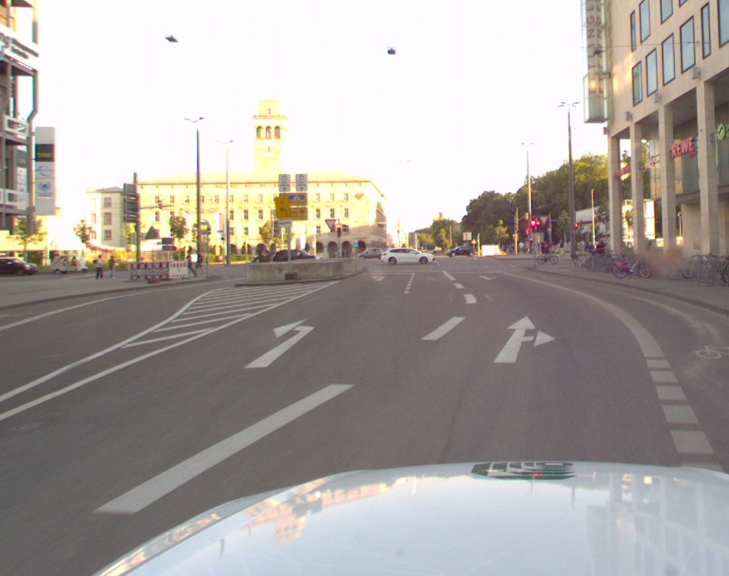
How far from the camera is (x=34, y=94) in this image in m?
40.8

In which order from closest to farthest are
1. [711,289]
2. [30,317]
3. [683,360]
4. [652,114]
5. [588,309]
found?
[683,360]
[588,309]
[711,289]
[30,317]
[652,114]

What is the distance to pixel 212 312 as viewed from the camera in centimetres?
1519

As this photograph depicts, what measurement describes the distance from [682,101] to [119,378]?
1262 inches

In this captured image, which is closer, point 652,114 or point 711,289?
point 711,289

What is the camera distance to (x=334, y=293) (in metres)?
19.5

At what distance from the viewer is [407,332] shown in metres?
10.2

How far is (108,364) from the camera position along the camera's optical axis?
853cm

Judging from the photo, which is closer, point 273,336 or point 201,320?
point 273,336

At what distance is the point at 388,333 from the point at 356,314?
3081mm

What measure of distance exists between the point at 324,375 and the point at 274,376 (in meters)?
0.52

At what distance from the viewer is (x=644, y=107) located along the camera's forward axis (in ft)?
112

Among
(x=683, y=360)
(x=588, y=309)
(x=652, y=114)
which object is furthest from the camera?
(x=652, y=114)

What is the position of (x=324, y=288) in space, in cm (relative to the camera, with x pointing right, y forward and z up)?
(-110, 2236, 3)

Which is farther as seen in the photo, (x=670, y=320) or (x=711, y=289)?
(x=711, y=289)

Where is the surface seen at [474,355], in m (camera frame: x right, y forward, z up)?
(1.44, 7.75, -0.83)

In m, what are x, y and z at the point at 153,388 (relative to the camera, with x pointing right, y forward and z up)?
(-1.96, 7.00, -0.95)

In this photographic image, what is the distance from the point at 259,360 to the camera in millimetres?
8282

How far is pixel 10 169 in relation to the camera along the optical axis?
140 ft

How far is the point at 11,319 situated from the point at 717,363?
16162 millimetres

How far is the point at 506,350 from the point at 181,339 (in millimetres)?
5097

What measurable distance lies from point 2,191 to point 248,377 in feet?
120

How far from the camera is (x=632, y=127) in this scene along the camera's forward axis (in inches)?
1434
